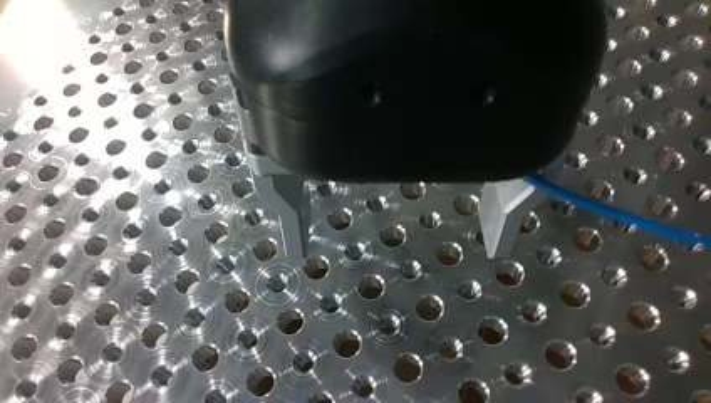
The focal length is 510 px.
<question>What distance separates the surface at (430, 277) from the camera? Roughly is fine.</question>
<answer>Looks like 17 centimetres.</answer>
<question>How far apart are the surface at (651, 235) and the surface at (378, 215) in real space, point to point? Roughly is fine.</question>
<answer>About 9 centimetres.</answer>
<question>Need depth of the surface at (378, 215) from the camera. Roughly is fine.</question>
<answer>Close to 18 centimetres.</answer>
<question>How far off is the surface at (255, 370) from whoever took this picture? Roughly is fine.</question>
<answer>The camera is 16 centimetres from the surface at (255, 370).</answer>
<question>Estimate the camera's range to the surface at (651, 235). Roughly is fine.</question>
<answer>Looks like 17 centimetres.</answer>
